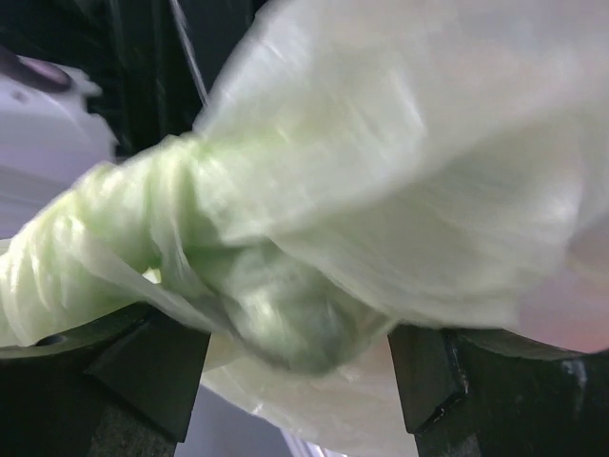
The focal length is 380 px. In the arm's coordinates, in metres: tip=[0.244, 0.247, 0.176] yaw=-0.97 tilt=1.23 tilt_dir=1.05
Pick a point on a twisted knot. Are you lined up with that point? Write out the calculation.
Twisted knot: pixel (276, 319)
Where the gripper would land if it went straight down: (298, 272)
Gap right in the image ≈ 0.041 m, after correcting for the viewing angle (in raw pixels, the point is left of the landing spot)
Gap up in the image ≈ -0.013 m
Image right, in the arm's axes = (cos(yaw), sin(yaw)) = (cos(-0.97), sin(-0.97)) = (0.565, -0.825)
Image up, in the arm's axes = (-sin(yaw), cos(yaw)) = (0.825, 0.565)
Move = gap right × image right + gap up × image up = 0.041 × (0.565, -0.825) + (-0.013) × (0.825, 0.565) = (0.012, -0.041) m
New position = tip + move = (0.244, 0.247) + (0.012, -0.041) = (0.256, 0.206) m
Distance to move = √(0.012² + (-0.041)²) = 0.043 m
Lined up (within 0.02 m)? 0.043 ≥ 0.02, so no
